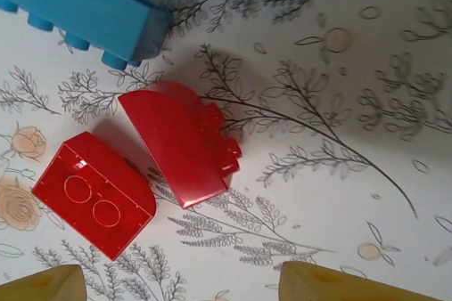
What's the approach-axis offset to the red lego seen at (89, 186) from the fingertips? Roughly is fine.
2 in.
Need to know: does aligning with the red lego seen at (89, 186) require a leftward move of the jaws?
Yes.
